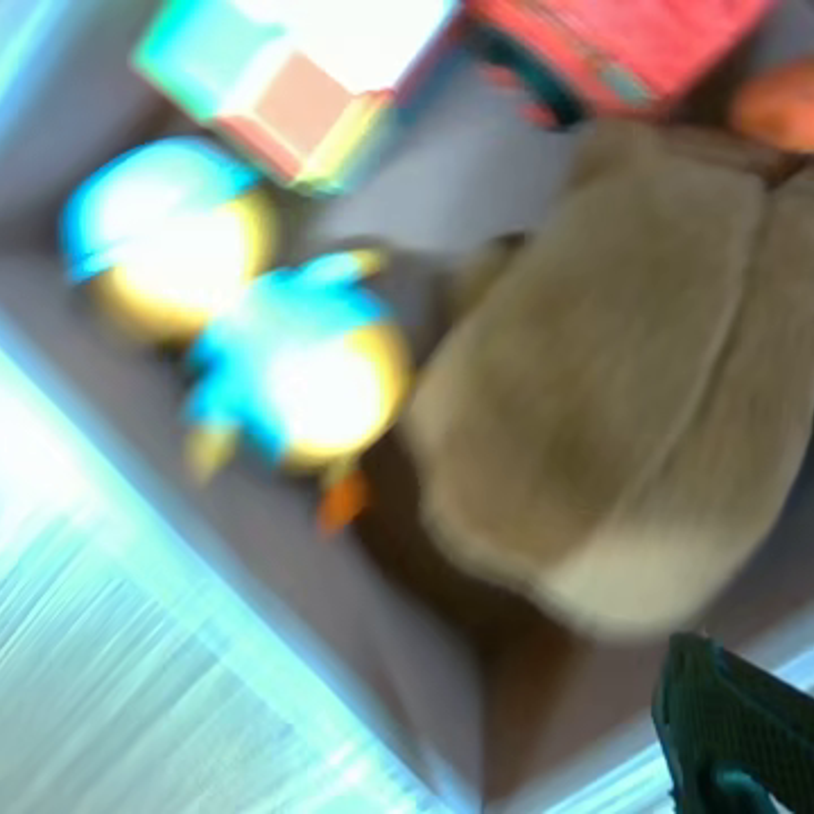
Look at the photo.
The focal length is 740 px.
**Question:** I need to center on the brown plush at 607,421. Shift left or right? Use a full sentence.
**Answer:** The brown plush at 607,421 lies to the gripper's right.

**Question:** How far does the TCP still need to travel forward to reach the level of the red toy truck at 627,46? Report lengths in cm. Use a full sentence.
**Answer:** The forward distance from the fingertips along the approach axis to the red toy truck at 627,46 is 7.1 cm.

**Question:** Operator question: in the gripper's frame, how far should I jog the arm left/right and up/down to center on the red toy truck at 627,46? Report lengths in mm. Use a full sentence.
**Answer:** To center the red toy truck at 627,46 on the tool axis, the gripper moves 56 mm right and 73 mm up.

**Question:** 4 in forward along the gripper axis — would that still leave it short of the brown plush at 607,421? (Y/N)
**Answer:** N

